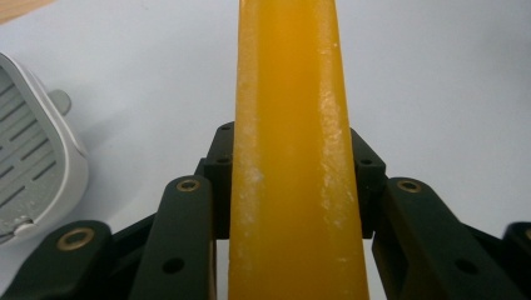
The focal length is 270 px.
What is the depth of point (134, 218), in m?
0.20
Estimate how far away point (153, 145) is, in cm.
22.0
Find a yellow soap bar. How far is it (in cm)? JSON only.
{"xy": [297, 260], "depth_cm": 6.6}
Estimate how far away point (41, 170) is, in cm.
17.0
